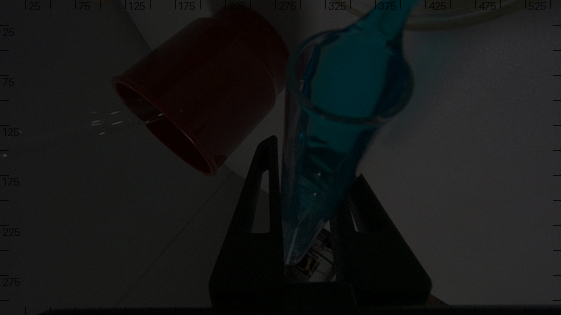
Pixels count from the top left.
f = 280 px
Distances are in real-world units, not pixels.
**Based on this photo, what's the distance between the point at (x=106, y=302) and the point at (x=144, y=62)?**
My estimate is 47.5cm.

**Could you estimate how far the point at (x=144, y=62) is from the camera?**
15.7cm from the camera.

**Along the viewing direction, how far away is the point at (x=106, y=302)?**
Looks like 46.3cm.

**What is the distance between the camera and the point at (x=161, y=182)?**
45.0cm or so.

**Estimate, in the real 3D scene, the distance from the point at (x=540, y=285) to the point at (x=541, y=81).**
About 17.6cm, straight-line.

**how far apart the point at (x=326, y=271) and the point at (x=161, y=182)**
Just about 263.4cm.

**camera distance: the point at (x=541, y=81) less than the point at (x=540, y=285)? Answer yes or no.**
Yes

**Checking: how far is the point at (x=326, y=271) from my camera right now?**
Its depth is about 275.2cm.

